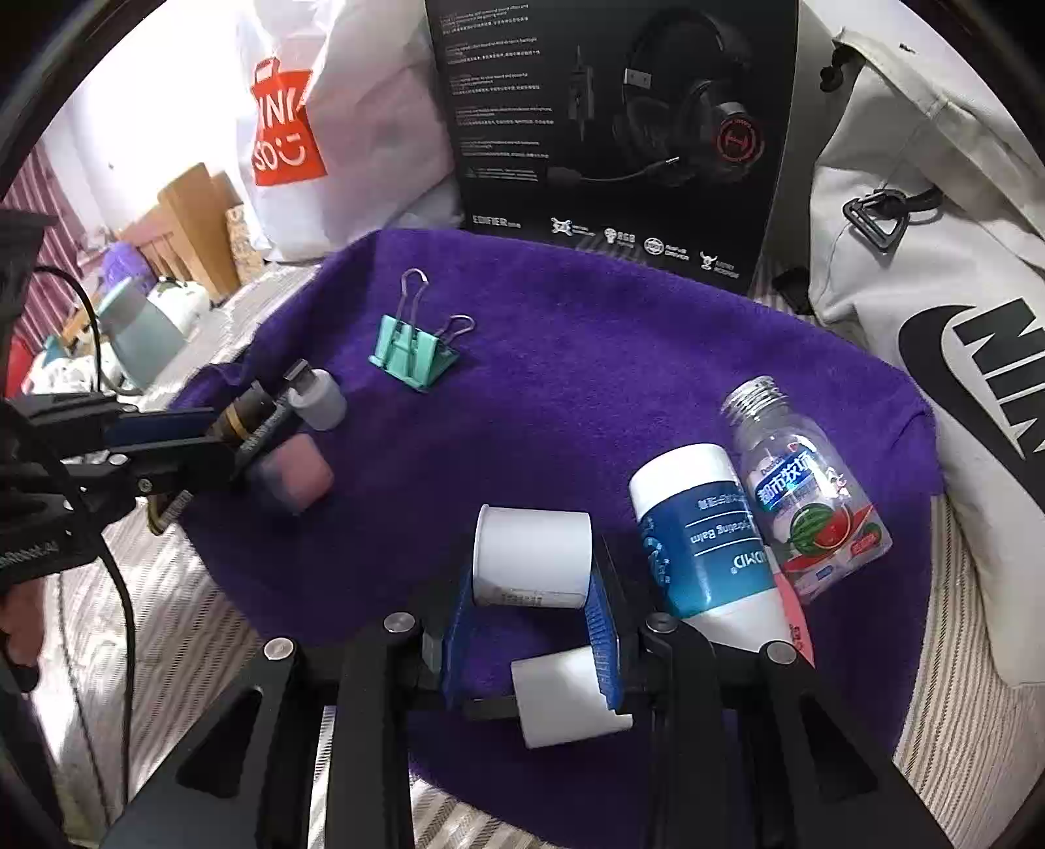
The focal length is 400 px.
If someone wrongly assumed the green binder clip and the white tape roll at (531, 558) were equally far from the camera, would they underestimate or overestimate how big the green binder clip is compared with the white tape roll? Underestimate
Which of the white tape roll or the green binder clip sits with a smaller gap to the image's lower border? The white tape roll
